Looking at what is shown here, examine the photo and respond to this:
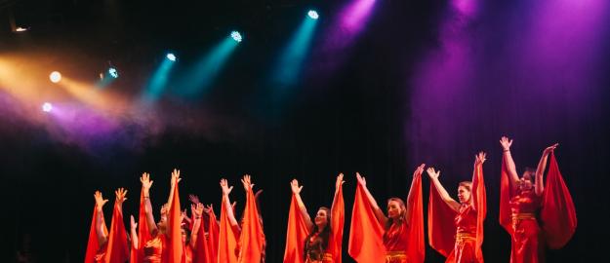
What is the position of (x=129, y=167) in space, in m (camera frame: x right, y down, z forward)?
(-2.59, 0.52, 10.27)

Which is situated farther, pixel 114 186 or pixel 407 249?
pixel 114 186

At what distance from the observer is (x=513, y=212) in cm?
591

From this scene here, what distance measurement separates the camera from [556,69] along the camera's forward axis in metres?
7.03

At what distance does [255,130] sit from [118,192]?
2214 millimetres

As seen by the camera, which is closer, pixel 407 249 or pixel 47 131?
pixel 407 249

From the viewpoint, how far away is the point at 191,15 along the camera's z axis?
933 cm

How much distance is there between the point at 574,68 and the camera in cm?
690

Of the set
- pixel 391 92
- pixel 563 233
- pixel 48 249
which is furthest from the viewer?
pixel 48 249

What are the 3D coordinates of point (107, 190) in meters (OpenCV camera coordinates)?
(-2.91, 0.87, 10.29)

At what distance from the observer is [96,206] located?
8.43m

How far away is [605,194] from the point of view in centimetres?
629

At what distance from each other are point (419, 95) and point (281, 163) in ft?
6.93

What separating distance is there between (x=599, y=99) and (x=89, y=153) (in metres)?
7.20

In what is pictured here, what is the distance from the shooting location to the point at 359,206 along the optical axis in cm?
706

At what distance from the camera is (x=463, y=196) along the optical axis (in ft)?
20.2

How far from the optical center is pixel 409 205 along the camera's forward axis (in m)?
6.52

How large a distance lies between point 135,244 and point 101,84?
132 inches

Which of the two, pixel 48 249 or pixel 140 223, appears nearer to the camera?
pixel 140 223

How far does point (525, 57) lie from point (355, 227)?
2504mm

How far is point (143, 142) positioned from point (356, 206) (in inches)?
171

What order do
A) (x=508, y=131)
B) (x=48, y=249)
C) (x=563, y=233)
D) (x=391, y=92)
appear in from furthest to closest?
1. (x=48, y=249)
2. (x=391, y=92)
3. (x=508, y=131)
4. (x=563, y=233)

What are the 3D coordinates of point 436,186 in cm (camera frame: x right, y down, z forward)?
(123, 51, 651)
